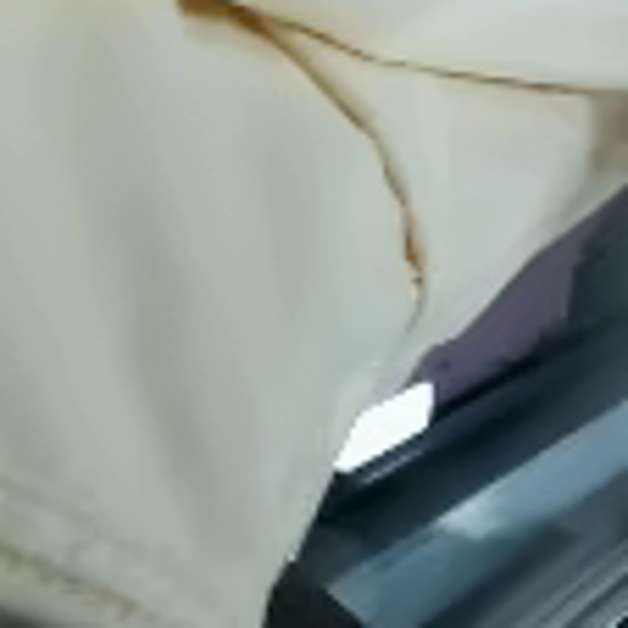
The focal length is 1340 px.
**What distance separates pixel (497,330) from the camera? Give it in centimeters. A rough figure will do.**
51 centimeters, roughly.

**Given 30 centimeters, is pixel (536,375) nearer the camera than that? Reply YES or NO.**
NO.

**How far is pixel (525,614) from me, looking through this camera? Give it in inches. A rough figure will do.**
Roughly 22 inches from the viewpoint.

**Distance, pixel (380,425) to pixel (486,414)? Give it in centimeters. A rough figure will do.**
They're about 7 centimeters apart.

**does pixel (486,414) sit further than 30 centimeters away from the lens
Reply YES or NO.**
YES.

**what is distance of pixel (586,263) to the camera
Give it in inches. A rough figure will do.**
About 22 inches.

